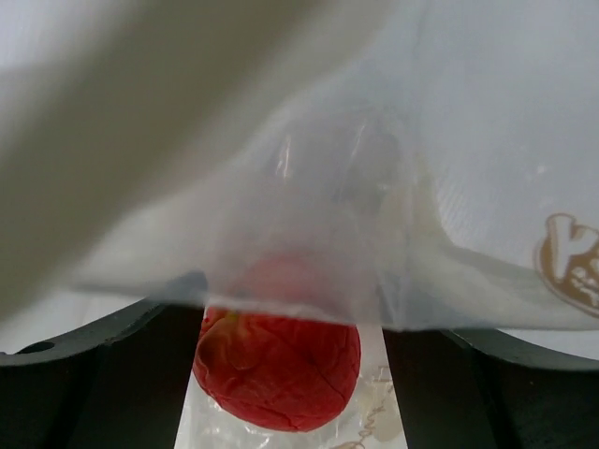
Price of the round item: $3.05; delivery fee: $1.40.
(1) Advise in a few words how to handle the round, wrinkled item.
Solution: Grip gently, avoid squeezing hard.
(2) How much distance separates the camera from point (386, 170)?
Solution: 0.164m
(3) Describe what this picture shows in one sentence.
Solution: A round, wrinkled red object sits between two dark gripper fingers, with a translucent plastic sheet or bag with brown printing covering much of the view.
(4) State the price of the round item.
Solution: The round item costs $3.05.
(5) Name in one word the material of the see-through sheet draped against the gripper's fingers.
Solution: Plastic
